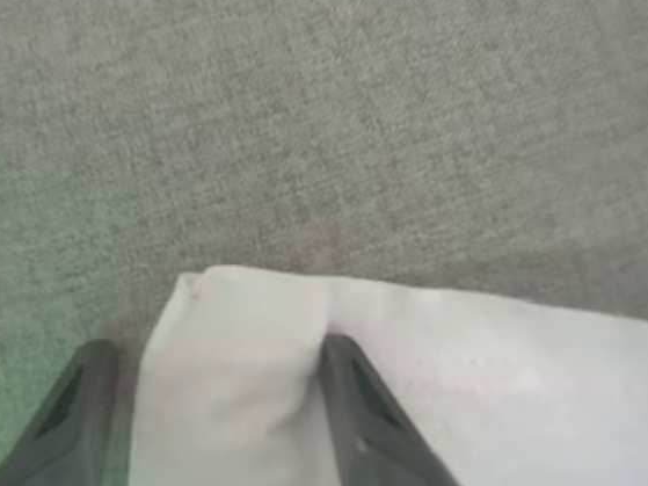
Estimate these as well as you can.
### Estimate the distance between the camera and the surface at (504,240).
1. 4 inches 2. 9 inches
1

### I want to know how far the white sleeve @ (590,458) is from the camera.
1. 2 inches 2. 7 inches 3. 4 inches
3

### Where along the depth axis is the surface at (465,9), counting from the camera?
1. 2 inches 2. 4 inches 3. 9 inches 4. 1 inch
2

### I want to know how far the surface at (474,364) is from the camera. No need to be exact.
4 inches

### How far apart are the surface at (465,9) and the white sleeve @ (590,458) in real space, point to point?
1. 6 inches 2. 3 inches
2

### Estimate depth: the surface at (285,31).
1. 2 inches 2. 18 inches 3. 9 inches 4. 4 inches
4

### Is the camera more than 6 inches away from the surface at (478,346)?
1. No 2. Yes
1

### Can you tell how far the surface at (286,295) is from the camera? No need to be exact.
4 inches

